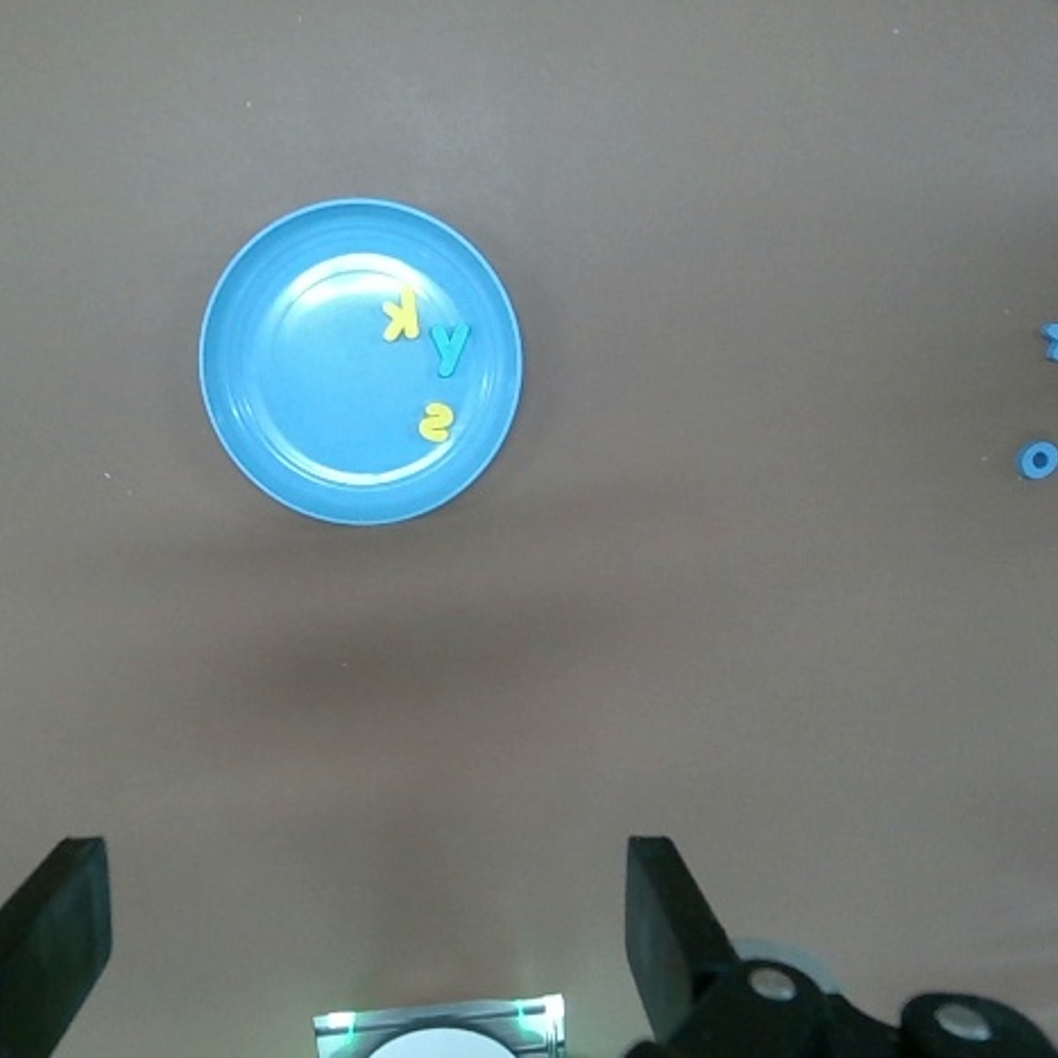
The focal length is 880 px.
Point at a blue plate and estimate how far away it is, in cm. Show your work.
Position in the image: (361, 365)
Edges: (361, 200), (361, 524)
Size in the image = 524 - 200 = 324 px
Real size ~ 19.8 cm
Distance = focal length * real size / size in the image = 880 * 19.8 / 324 = 53.8 cm
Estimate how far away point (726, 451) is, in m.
0.584
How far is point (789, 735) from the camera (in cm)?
63.4
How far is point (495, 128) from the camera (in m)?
0.531
